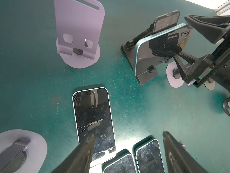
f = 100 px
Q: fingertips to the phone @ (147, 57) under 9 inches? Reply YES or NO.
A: YES
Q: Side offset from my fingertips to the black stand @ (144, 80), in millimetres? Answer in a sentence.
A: To be in line with the black stand @ (144, 80), the fingertips should slide 48 millimetres right.
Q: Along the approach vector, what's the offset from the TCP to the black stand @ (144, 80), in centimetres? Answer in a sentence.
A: The fingertips would draw level with the black stand @ (144, 80) after a forward move of 18.2 centimetres.
